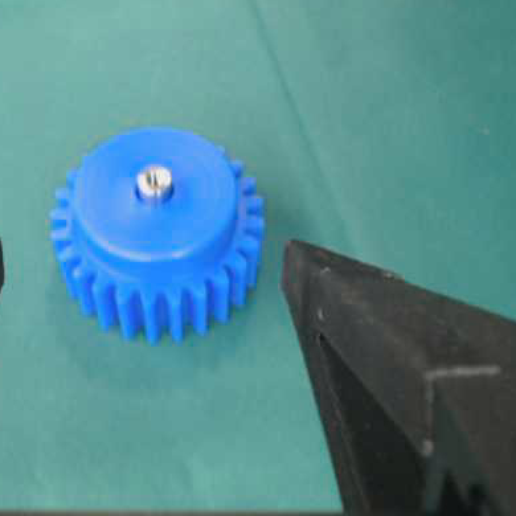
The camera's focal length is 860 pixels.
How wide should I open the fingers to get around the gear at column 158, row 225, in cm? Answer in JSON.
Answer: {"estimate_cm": 7.7}
